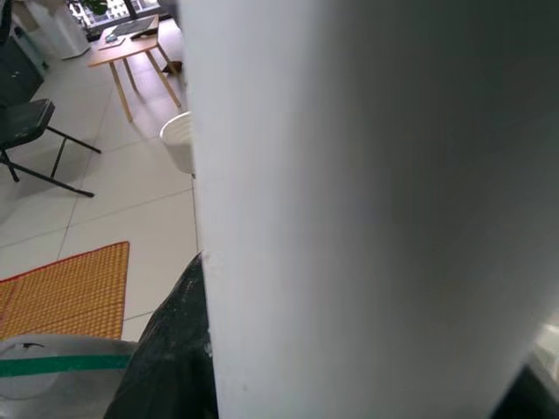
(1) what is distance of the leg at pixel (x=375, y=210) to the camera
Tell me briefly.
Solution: Looks like 5.4 centimeters.
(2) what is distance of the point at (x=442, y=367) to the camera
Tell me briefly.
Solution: Looks like 6.0 centimeters.
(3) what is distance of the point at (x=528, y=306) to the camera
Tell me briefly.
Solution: Looks like 5.8 centimeters.
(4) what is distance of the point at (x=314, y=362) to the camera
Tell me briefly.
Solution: Looks like 6.1 centimeters.
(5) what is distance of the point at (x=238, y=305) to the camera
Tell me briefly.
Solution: Looks like 6.2 centimeters.
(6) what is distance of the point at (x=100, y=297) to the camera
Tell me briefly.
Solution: Looks like 105.2 centimeters.
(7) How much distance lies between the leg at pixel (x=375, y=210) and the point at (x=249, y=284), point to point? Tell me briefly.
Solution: Best guess: 2.4 centimeters.
